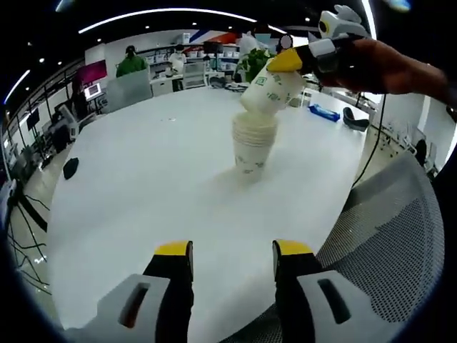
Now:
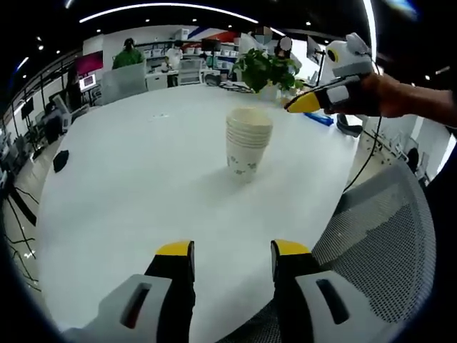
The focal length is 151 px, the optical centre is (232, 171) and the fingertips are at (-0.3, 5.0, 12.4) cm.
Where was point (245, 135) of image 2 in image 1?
[251, 134]
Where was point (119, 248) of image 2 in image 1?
[125, 250]
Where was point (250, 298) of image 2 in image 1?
[254, 298]
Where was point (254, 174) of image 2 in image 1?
[262, 173]
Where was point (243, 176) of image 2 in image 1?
[251, 176]
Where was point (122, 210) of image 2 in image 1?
[129, 214]
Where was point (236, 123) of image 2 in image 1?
[242, 124]
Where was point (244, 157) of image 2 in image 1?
[251, 156]
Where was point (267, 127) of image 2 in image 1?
[273, 125]
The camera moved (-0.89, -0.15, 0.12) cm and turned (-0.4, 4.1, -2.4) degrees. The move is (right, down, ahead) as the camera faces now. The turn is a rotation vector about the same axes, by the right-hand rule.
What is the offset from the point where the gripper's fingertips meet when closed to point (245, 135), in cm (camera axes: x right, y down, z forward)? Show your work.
In image 1: (251, 134)
Lens distortion: small
Corrected for the turn = (251, 134) rotated by (0.4, -4.1, 2.4) degrees = (242, 134)
Parallax in x = 242 - 245 = -3 px, too small to triangulate
Depth ~ 20.9 cm
Right of the camera = (x - centre x) * depth / focal length = (245 - 232) * 20.9 / 151 = 1.8 cm
Down from the camera = (y - centre y) * depth / focal length = (135 - 171) * 20.9 / 151 = -5.0 cm
Offset = (right, down, depth) - fingertips = (1.8, -5.0, 20.9) - (-0.3, 5.0, 12.4) = (2.1, -10.0, 8.5) cm
If I closed now, would that point be between the fingertips? no
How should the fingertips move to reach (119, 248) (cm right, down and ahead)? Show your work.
In image 1: (125, 250)
Lens distortion: too large to triangulate
Depth ~ 15.5 cm
Right of the camera ~ -16.8 cm
Down from the camera ~ 11.5 cm
Offset = (right, down, depth) - fingertips = (-16.8, 11.5, 15.5) - (-0.3, 5.0, 12.4) = (-16.5, 6.5, 3.1) cm
If I closed now, would that point be between the fingertips? no
